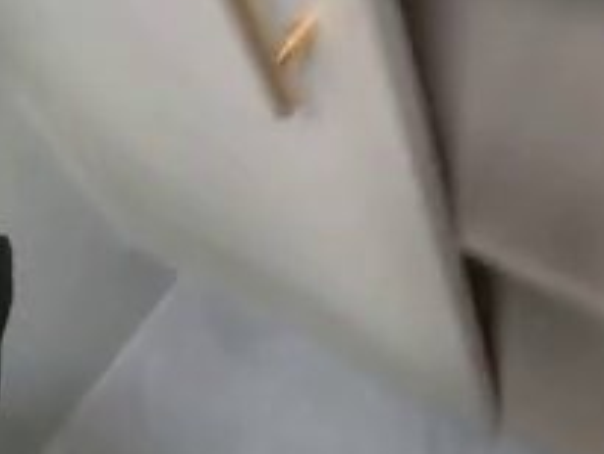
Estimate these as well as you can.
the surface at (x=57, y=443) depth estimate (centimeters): 100.3
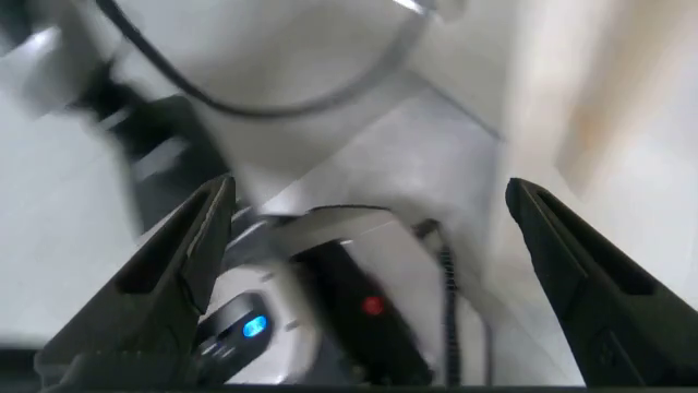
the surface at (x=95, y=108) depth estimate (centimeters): 43.3
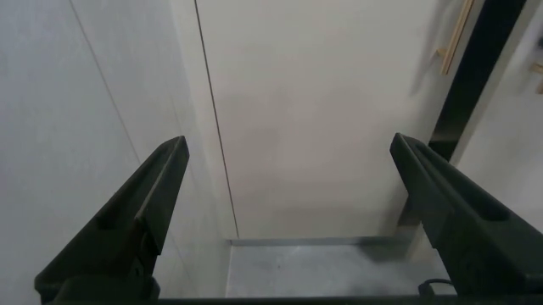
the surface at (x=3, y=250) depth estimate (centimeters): 13.7
